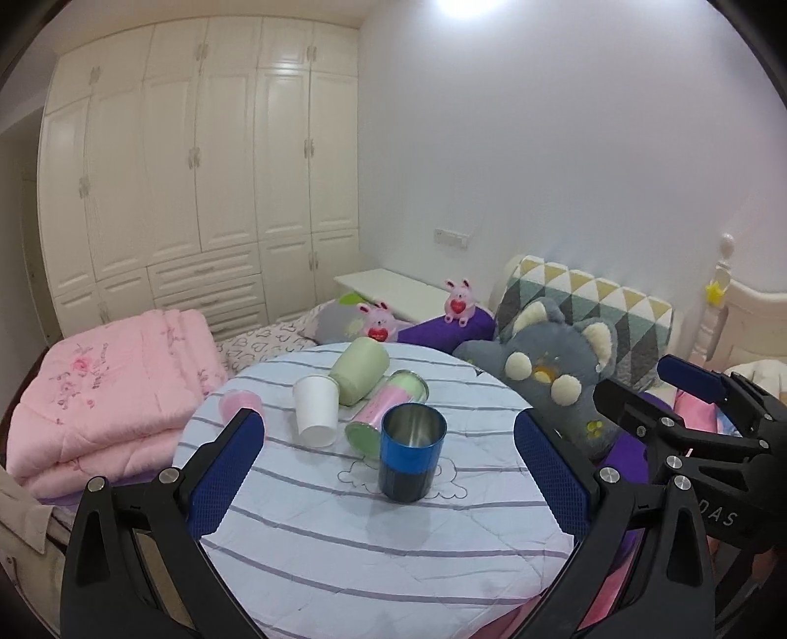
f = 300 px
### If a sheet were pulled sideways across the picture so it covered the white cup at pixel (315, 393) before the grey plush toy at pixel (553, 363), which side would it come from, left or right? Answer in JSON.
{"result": "left"}

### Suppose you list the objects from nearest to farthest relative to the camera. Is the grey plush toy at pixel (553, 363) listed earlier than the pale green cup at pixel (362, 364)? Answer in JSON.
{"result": "no"}

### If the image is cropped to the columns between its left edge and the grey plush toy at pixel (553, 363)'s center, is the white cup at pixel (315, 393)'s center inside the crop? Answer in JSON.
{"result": "yes"}

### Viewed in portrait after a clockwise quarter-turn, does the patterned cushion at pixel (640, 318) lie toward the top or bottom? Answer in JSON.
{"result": "bottom"}

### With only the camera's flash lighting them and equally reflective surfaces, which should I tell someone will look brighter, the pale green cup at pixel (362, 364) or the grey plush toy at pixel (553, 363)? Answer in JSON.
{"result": "the pale green cup"}

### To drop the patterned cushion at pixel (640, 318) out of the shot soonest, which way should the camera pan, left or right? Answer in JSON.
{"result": "left"}

